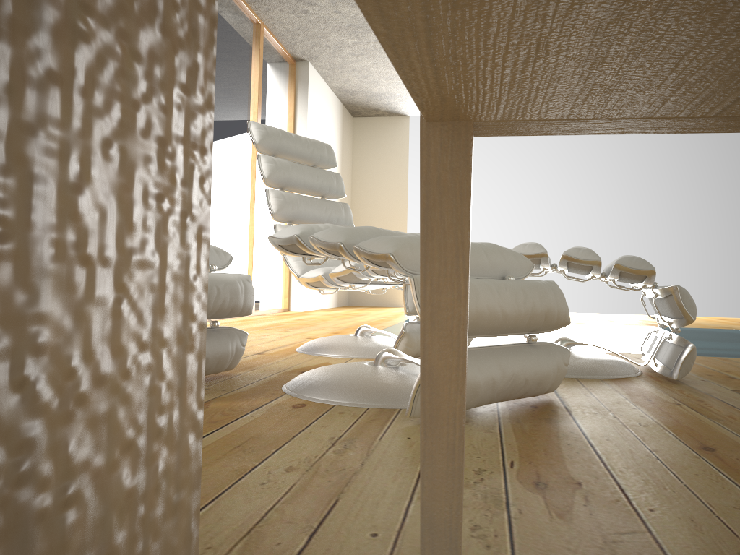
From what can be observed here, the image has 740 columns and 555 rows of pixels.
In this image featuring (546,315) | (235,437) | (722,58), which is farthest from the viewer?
(546,315)

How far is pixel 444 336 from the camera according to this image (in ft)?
1.42

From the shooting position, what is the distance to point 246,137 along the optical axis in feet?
16.7

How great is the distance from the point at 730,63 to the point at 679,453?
38.8 inches

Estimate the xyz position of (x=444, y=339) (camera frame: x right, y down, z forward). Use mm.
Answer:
(50, 55, 433)

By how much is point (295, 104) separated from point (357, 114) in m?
2.03

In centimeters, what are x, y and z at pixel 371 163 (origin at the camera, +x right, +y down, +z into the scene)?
(1, -122, 828)

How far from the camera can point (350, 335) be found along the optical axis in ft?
8.69

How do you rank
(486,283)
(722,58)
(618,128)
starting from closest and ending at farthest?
(722,58) → (618,128) → (486,283)

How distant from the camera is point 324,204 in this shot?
2.89 m

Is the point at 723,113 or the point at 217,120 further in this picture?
the point at 217,120

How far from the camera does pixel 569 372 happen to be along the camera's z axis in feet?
6.71

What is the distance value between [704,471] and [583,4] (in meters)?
0.98

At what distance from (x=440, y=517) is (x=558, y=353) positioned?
1.23m

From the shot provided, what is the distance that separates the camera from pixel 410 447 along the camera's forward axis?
1.10 metres

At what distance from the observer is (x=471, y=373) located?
132 cm

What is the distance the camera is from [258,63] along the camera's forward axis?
529cm

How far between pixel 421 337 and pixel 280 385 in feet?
4.46

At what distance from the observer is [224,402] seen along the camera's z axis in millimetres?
1468

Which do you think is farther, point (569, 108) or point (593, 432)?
point (593, 432)

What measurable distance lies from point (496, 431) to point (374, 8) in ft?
3.64

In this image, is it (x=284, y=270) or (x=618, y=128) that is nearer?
(x=618, y=128)

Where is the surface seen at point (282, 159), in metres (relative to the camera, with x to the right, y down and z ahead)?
(-0.38, -0.43, 2.77)
